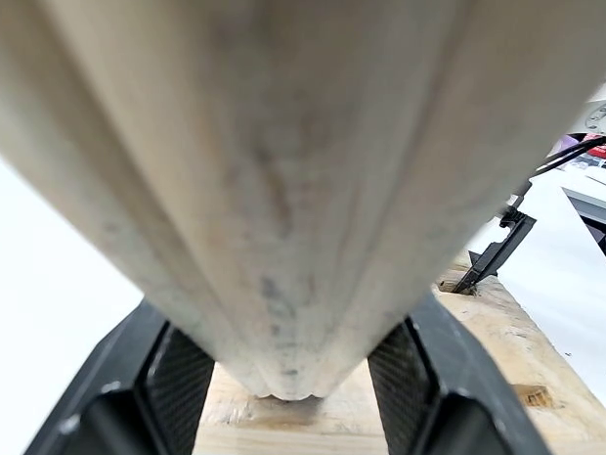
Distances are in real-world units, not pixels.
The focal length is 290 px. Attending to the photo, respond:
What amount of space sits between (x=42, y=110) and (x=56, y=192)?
11 mm

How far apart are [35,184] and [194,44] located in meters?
0.028

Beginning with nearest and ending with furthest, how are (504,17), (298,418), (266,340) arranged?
(504,17) < (266,340) < (298,418)

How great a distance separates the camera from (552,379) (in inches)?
5.37

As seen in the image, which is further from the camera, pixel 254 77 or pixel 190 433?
pixel 190 433

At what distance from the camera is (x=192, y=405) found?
6.6 cm

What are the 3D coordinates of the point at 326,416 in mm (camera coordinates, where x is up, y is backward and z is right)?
(-67, -103, 9)

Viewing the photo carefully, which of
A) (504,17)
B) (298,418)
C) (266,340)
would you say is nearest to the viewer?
(504,17)

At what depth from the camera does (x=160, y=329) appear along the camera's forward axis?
60mm

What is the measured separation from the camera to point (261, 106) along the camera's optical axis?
0.032 meters

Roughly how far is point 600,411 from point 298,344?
0.156 m

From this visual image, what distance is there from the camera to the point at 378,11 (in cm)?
2.8

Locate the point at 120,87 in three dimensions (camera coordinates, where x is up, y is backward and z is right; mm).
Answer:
(14, -31, -19)

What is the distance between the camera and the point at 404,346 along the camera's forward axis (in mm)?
61

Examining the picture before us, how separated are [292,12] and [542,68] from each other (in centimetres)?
2.6

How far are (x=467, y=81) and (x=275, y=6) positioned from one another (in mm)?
21

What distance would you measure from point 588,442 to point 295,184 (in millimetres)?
167

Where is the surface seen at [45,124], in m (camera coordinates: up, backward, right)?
(0.011, -0.033, -0.029)

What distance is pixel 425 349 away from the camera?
0.057 metres

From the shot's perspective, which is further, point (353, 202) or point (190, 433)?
point (190, 433)

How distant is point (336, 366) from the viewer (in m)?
0.076

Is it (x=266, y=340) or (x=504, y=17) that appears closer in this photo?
(x=504, y=17)

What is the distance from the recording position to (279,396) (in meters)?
0.098
